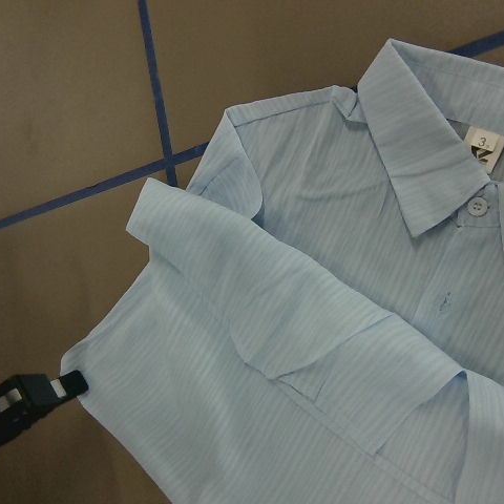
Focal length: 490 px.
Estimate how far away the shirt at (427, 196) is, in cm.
33.2
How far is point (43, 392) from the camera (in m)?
0.369
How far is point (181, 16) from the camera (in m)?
0.433
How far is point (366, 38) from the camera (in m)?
0.357
